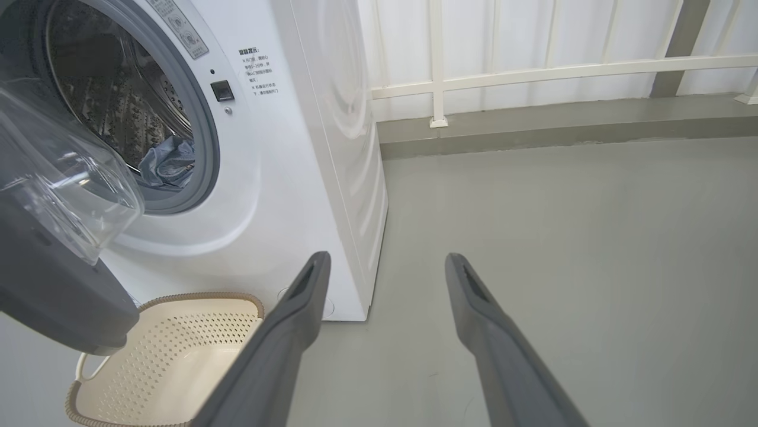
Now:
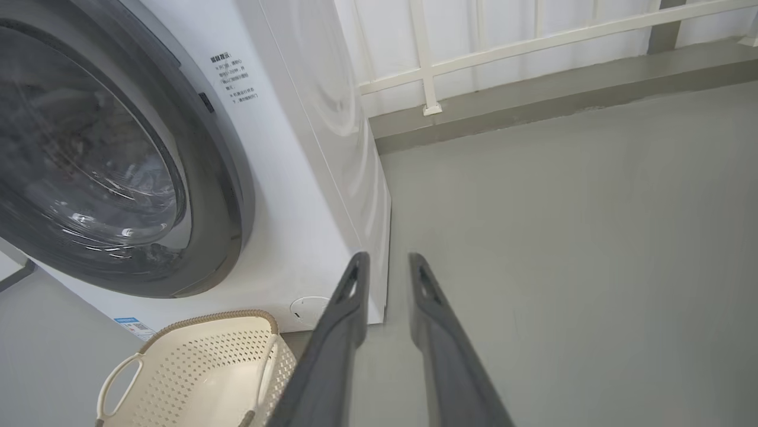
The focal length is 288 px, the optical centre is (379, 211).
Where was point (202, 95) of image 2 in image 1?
[225, 82]
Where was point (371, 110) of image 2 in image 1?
[380, 114]
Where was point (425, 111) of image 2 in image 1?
[431, 123]
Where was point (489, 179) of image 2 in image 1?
[484, 197]
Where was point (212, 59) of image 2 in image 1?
[240, 52]
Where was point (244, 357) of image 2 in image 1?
[226, 338]
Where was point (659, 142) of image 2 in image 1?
[650, 183]
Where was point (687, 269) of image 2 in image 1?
[659, 306]
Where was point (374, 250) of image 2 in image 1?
[365, 250]
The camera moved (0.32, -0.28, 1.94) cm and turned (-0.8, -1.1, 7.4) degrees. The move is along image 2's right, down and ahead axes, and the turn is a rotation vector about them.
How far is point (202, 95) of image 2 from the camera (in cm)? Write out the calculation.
Match in image 1: (225, 82)
Lens distortion: small
With the camera's turn undone = (225, 82) rotated by (0.8, 1.1, -7.4) degrees = (216, 99)
Shift in x = 216 - 202 = 14 px
Pixels from centre = 216 - 379 = -163 px
Depth = (focal length * move right - pixels from centre * move ahead) / shift = (288 * 0.32 - (-163) * 1.94) / 14 = (92.16 - (-316.22)) / 14 = 408.38 / 14 = 29.2 cm
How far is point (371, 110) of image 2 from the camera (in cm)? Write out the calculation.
Match in image 1: (380, 114)
Lens distortion: small
With the camera's turn undone = (380, 114) rotated by (0.8, 1.1, -7.4) degrees = (373, 110)
Shift in x = 373 - 371 = 2 px, too small to triangulate
Depth by eye ≈ 108.8 cm
